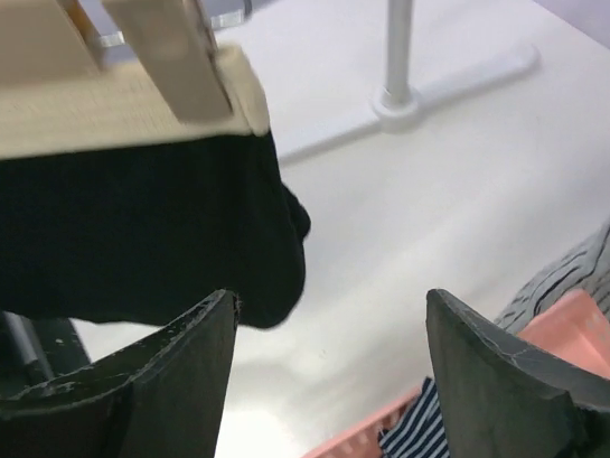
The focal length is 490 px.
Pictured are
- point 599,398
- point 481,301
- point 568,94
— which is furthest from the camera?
point 568,94

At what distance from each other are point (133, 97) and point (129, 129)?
1.6 cm

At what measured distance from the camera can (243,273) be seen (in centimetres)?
26.1

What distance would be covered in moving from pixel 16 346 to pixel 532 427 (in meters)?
0.548

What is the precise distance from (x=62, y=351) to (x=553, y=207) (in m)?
0.528

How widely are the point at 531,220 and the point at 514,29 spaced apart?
28.6 centimetres

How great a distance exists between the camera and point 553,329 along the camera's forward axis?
42.0 centimetres

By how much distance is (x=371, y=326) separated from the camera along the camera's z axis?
46.2 centimetres

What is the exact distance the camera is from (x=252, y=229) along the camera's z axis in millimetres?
232

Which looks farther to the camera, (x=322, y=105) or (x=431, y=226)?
(x=322, y=105)

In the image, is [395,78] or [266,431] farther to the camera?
[395,78]

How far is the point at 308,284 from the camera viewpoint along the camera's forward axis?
492 millimetres

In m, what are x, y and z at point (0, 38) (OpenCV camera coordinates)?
(-0.090, -0.056, 0.150)

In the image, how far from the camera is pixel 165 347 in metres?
0.098

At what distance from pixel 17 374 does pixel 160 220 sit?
0.361 m

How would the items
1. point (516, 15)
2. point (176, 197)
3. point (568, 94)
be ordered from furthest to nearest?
point (516, 15) > point (568, 94) > point (176, 197)

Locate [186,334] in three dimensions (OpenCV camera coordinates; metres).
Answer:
(-0.025, 0.023, 0.105)

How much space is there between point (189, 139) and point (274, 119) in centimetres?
42.7

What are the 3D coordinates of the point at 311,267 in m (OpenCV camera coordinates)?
(0.008, 0.040, 0.501)

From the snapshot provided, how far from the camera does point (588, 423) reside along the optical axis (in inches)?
2.04

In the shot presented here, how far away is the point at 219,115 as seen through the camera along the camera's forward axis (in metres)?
0.172

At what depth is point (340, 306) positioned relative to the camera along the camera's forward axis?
0.476 meters

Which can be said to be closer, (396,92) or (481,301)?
(481,301)
